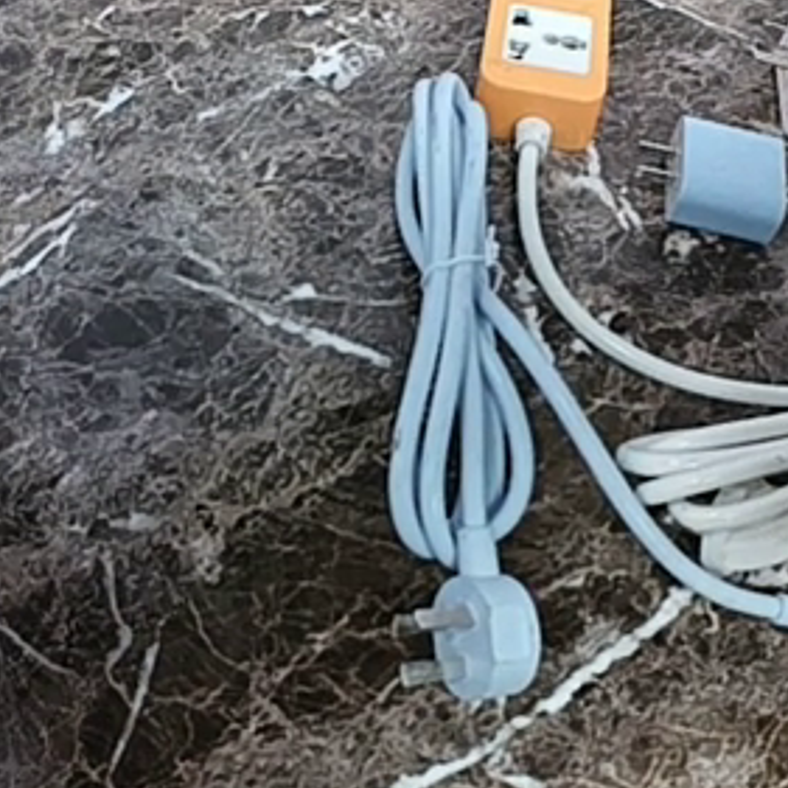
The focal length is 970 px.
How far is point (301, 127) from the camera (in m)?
0.36
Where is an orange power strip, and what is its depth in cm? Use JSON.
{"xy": [545, 63], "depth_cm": 34.5}
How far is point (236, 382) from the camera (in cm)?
32.4
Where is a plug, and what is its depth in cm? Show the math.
Position in the image: (483, 629)
Edge pixels: (466, 576), (466, 699)
Size in pixels = 699 - 576 = 123 px
Actual size: about 3.6 cm
Distance from the camera = focal length * actual size / size in pixels = 970 * 3.6 / 123 = 28.4 cm
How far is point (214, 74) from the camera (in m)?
0.37
